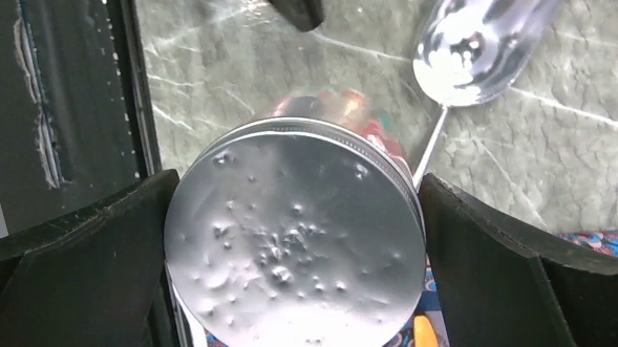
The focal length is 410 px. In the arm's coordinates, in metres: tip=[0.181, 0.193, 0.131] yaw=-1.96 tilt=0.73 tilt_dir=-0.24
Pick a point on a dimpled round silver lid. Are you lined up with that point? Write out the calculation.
Dimpled round silver lid: at (295, 240)
Spot straight below the gripper: (296, 182)
Offset right in the image ≈ 0.003 m
Offset up in the image ≈ -0.011 m
Image right, in the arm's axes = (cos(yaw), sin(yaw)) = (cos(-1.96), sin(-1.96)) = (-0.379, -0.925)
Image up, in the arm's axes = (-sin(yaw), cos(yaw)) = (0.925, -0.379)
Move = offset right × image right + offset up × image up = 0.003 × (-0.379, -0.925) + (-0.011) × (0.925, -0.379) = (-0.011, 0.001) m
Goal = tip + move = (0.181, 0.193) + (-0.011, 0.001) = (0.170, 0.194) m
Distance to move = √((-0.011)² + 0.001²) = 0.011 m
Lined up (within 0.02 m)? 0.011 < 0.02, so yes
